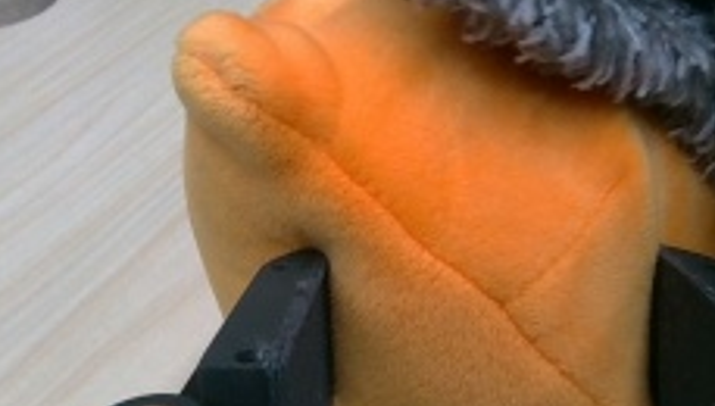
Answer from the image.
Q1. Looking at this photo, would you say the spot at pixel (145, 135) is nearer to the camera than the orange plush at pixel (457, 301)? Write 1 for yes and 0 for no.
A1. 0

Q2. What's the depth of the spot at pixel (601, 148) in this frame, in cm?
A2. Approx. 8.2 centimetres

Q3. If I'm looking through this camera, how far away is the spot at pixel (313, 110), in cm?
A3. Approx. 8.4 centimetres

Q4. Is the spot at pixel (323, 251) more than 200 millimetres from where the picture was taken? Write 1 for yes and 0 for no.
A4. 0

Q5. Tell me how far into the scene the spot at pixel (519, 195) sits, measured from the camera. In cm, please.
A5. Approx. 8.3 centimetres

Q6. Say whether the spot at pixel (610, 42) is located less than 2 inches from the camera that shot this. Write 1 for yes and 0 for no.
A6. 0

